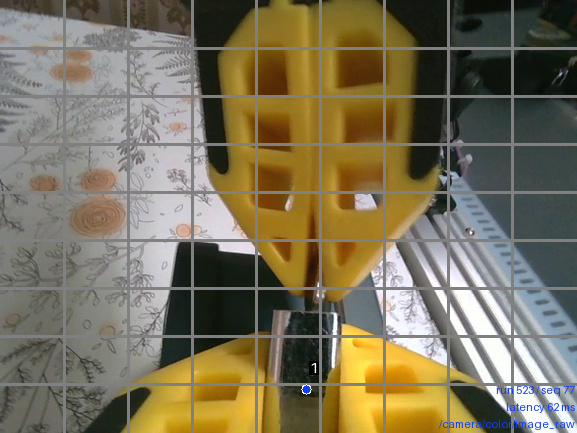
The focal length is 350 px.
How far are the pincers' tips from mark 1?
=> About 2.2 centimetres.
